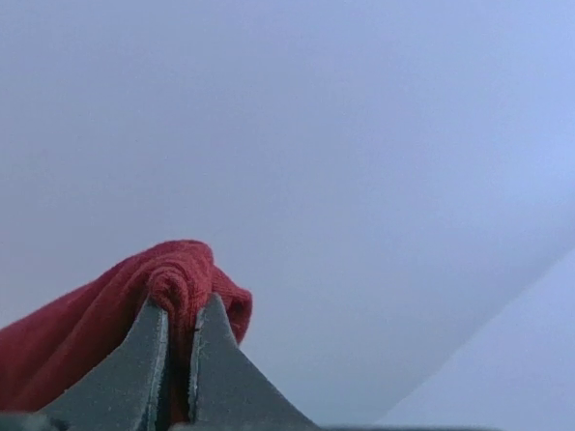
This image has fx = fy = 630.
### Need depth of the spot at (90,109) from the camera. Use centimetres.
approximately 58.4 cm

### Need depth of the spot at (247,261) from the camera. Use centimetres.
approximately 78.4 cm

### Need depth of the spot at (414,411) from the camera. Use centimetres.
approximately 107.7 cm

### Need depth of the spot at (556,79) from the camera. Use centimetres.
approximately 78.0 cm

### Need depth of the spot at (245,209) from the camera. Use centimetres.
approximately 73.0 cm

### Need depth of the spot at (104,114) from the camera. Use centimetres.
approximately 59.3 cm

